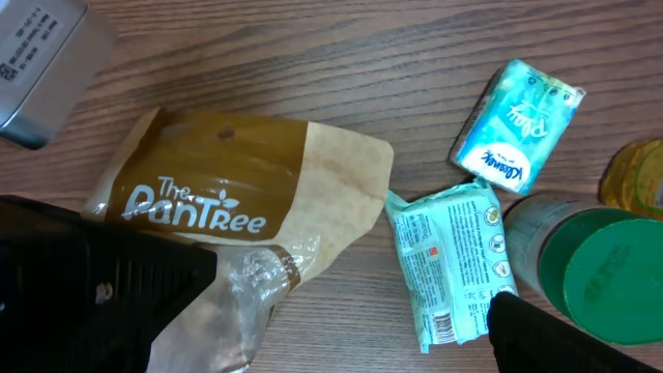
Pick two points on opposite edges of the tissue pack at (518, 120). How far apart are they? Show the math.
True span: about 7.3 cm
Endpoints: (486, 179), (544, 74)
Span in the image = sqrt((544 - 486)^2 + (179 - 74)^2) = 120 px
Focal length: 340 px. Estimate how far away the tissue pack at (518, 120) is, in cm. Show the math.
Distance = focal length * true span / span in the image = 340 * 7.3 / 120 = 20.7 cm
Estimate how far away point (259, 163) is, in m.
0.145
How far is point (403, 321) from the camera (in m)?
0.262
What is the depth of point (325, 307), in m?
0.267
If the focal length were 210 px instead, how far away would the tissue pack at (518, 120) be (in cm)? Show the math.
Distance = focal length * true span / span in the image = 210 * 7.3 / 120 = 12.8 cm
